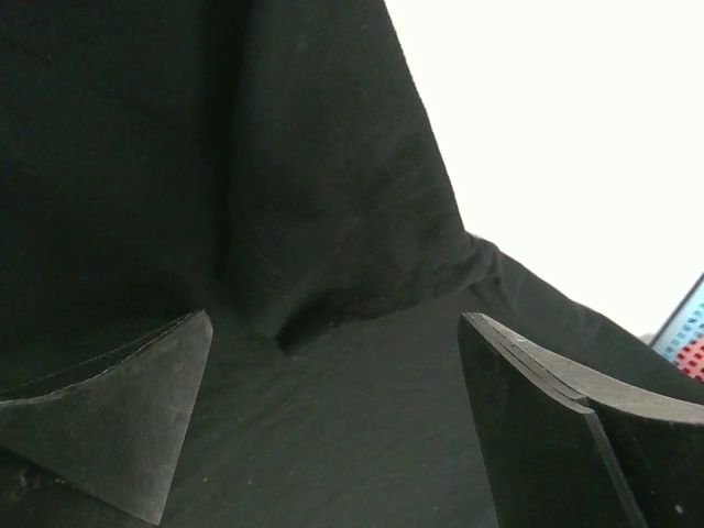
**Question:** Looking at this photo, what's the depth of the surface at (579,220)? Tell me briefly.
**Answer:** The camera sees the surface at (579,220) at a depth of 279 millimeters.

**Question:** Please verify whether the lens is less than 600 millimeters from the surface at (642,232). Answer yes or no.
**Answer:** Yes

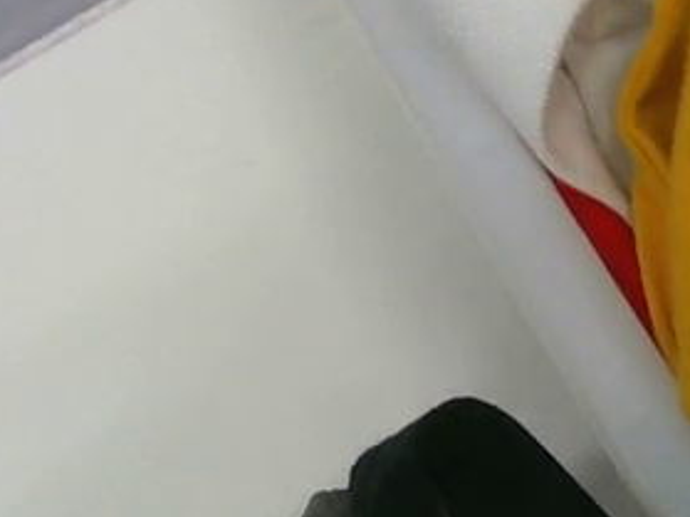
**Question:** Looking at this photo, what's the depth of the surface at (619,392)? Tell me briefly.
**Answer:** The camera sees the surface at (619,392) at a depth of 138 millimeters.

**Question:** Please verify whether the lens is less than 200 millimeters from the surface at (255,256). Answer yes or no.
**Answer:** No

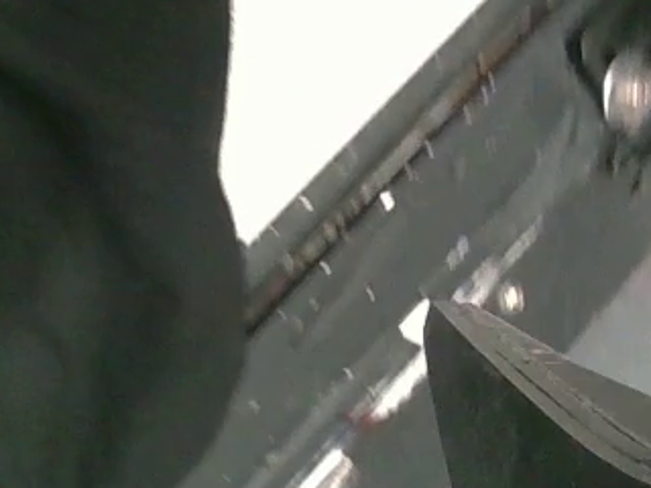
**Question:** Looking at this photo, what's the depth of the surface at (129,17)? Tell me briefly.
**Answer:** The camera sees the surface at (129,17) at a depth of 236 millimeters.

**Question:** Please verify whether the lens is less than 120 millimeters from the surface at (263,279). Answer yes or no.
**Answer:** No

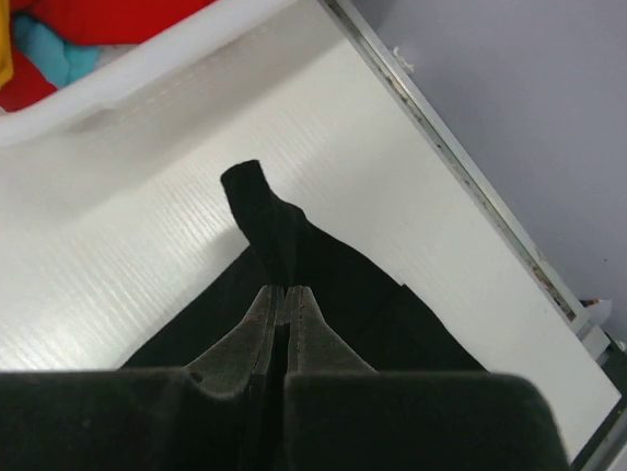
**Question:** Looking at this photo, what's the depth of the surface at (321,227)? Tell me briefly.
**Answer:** The camera sees the surface at (321,227) at a depth of 293 millimeters.

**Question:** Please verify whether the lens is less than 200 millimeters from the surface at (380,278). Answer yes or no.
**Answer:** No

